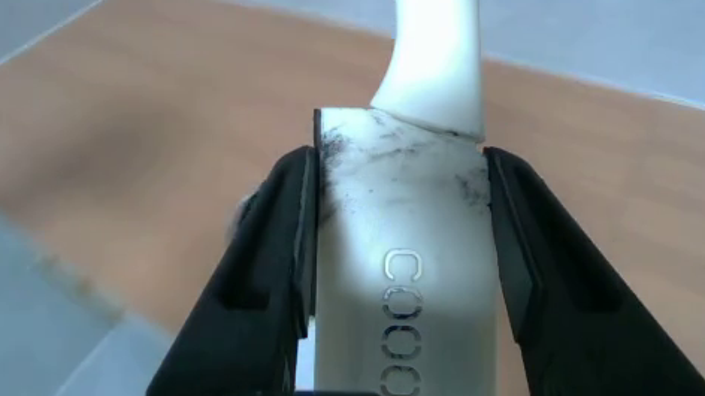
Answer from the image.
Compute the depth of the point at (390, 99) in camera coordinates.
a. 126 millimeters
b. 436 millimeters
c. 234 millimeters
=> a.
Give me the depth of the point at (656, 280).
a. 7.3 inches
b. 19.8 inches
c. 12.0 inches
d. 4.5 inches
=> b.
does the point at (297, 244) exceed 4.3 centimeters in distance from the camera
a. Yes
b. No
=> a.
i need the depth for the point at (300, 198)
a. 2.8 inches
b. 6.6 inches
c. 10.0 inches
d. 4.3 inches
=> d.
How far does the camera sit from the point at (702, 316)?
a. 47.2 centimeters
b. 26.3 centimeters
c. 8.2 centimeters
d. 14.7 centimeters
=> a.
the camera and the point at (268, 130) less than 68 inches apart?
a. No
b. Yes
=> b.
